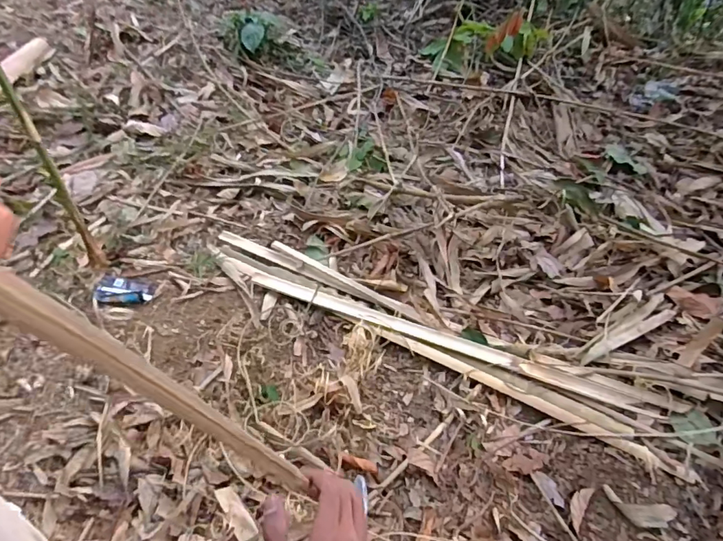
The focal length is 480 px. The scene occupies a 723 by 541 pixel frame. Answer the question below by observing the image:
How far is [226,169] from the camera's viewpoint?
1219mm

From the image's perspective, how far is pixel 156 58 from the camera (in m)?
1.56

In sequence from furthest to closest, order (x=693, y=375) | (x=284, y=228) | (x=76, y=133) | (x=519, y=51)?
(x=519, y=51), (x=76, y=133), (x=284, y=228), (x=693, y=375)

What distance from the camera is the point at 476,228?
110.2 cm

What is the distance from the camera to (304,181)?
117.6 centimetres

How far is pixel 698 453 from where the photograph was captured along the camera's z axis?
772mm

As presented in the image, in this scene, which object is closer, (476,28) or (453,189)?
(453,189)

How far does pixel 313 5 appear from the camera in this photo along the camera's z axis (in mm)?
1953

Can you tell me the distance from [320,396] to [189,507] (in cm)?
23.6

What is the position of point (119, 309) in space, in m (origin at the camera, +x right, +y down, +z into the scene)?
(-0.425, 0.068, 0.848)

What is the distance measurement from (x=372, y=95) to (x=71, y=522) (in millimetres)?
1281

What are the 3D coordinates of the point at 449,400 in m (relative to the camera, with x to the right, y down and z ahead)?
(0.146, 0.217, 0.807)

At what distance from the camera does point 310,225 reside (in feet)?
3.45

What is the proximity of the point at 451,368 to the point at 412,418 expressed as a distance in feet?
0.41

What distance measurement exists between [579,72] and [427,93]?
546 millimetres

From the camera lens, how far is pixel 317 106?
1.44 m

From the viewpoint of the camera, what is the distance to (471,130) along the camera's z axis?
4.492ft

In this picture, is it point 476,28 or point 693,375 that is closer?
point 693,375

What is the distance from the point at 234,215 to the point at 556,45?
51.55 inches

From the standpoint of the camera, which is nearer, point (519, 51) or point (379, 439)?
point (379, 439)

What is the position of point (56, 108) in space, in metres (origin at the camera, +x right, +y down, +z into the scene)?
(-0.802, -0.426, 1.272)

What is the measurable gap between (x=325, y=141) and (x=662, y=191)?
0.90 meters

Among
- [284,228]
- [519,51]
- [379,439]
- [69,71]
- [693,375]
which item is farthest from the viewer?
[519,51]
